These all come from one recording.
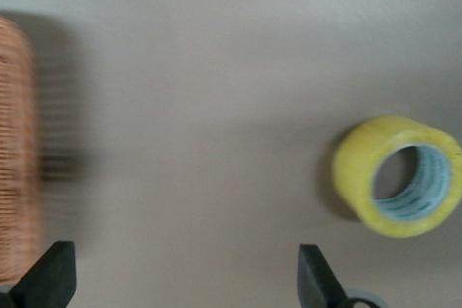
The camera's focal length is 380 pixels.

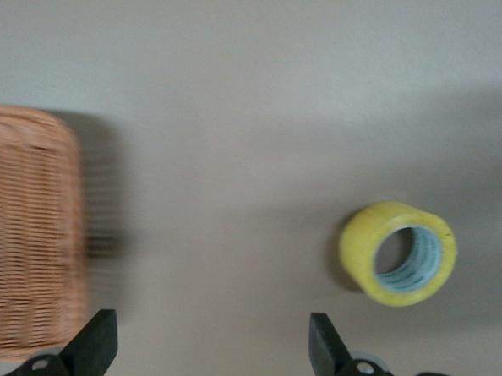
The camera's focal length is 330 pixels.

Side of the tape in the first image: right.
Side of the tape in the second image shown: right.
